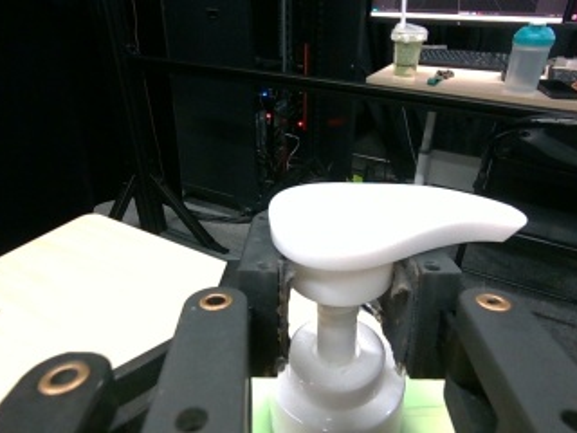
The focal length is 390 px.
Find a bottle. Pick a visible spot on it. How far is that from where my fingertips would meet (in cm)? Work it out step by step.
Where the fingertips would meet: at (329, 239), depth ~ 11.2 cm
Bottle: at (534, 36), depth ~ 91.2 cm
Forward = object depth - fingertip depth = 91.2 - 11.2 = 80.0 cm
Right of the fingertips ~ 54.4 cm
Down from the fingertips ~ -42.6 cm
Distance = sqrt(forward**2 + right**2 + down**2) = sqrt(80.0**2 + 54.4**2 + (-42.6)**2) = 105.7 cm
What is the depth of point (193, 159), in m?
1.78
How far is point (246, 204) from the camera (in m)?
1.81
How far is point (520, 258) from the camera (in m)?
1.60
